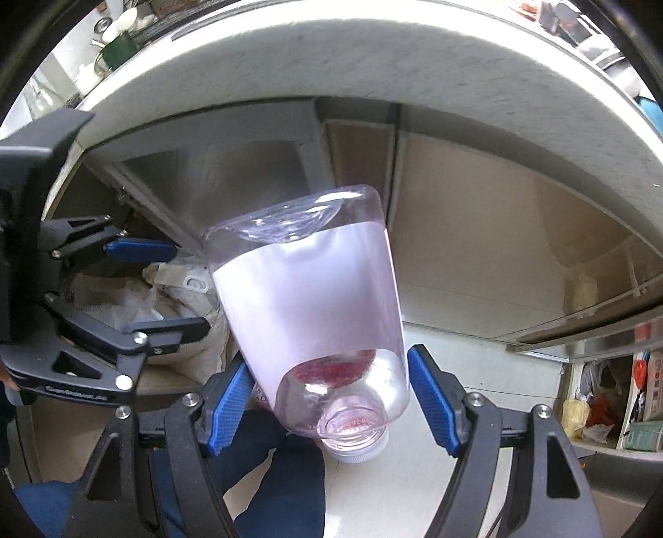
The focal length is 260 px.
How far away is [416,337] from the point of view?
2.562 feet

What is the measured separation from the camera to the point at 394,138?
0.398 ft

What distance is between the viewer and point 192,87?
0.293ft

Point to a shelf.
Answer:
(613, 397)

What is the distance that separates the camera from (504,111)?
7.1cm

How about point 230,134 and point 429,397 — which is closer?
point 429,397

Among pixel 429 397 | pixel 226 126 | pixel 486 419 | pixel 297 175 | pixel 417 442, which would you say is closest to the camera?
pixel 486 419

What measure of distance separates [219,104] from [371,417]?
175 millimetres

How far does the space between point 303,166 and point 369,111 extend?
0.239 feet

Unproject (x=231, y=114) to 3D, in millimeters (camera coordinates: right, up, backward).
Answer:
(-56, 94, -111)

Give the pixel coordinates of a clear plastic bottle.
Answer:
(315, 306)

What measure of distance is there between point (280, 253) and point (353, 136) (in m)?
0.090

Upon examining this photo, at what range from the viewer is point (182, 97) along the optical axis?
0.095 meters

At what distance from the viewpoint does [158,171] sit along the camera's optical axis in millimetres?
195

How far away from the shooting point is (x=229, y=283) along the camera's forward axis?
88 millimetres

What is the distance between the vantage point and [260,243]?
0.084 m

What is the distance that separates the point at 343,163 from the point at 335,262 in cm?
10.3

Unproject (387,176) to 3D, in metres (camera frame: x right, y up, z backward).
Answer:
(0.038, 0.073, -0.160)

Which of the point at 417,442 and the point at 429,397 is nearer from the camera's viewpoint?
the point at 429,397
